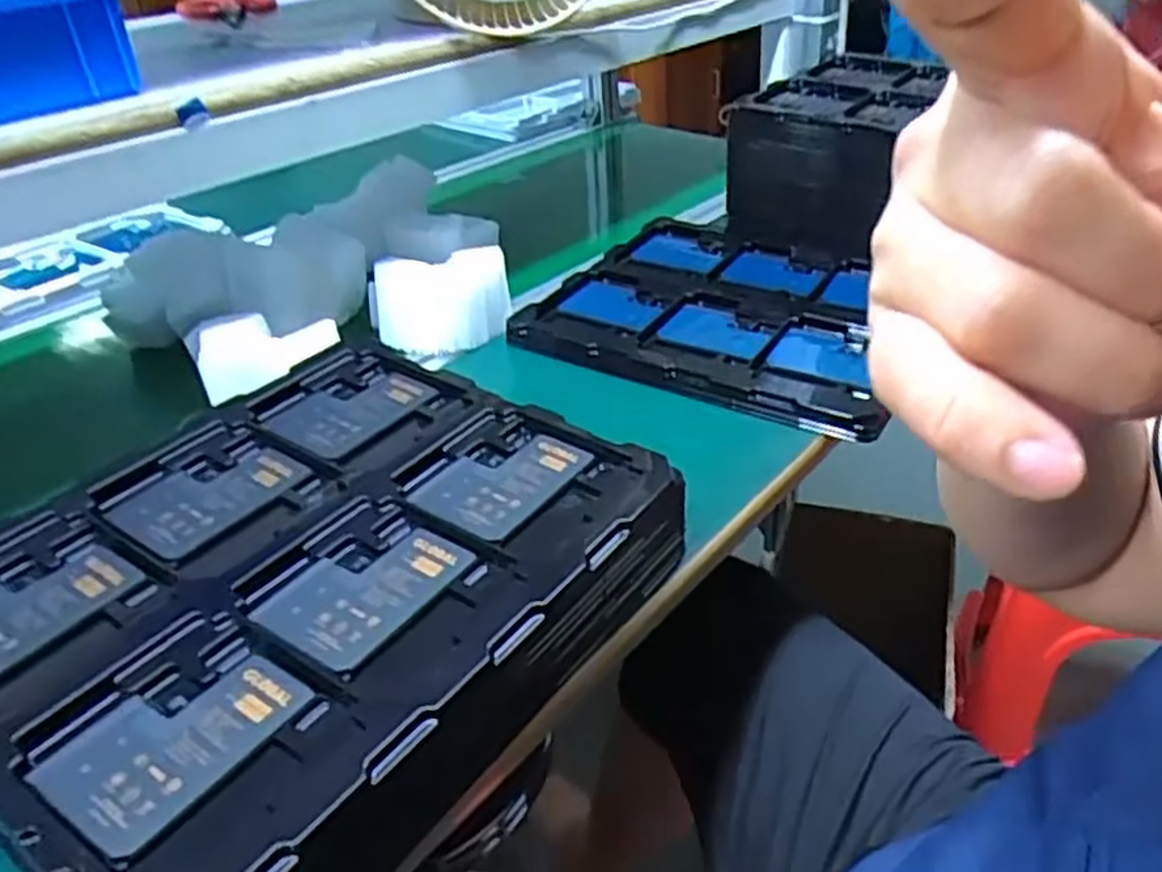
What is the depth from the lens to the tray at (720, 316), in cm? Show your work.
Opposite edges: (511, 318), (886, 426)
Physical span across the view ≈ 34.4 cm
Span in the image = √((886 − 511)² + (426 − 318)²) = 390 px
Focal length ≈ 860 px
Depth = focal length × physical span / span in the image = 860 × 34.4 / 390 = 75.9 cm
